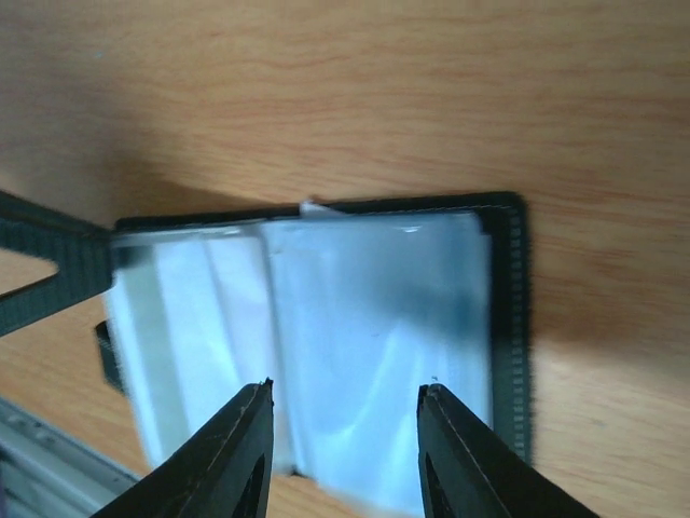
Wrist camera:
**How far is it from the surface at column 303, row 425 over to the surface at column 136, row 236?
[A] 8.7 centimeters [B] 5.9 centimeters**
A

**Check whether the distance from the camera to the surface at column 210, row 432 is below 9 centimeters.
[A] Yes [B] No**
A

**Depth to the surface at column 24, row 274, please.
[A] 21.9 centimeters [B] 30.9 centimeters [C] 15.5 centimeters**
A

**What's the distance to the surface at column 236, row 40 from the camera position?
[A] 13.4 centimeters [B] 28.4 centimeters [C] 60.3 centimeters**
A

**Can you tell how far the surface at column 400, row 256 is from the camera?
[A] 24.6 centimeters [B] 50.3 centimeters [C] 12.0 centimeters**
C

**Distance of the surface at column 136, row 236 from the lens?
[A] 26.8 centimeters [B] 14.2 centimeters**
B

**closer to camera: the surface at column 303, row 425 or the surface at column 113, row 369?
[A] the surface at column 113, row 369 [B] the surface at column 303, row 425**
B

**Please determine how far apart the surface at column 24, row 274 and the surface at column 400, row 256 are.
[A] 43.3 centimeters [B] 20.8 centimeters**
B

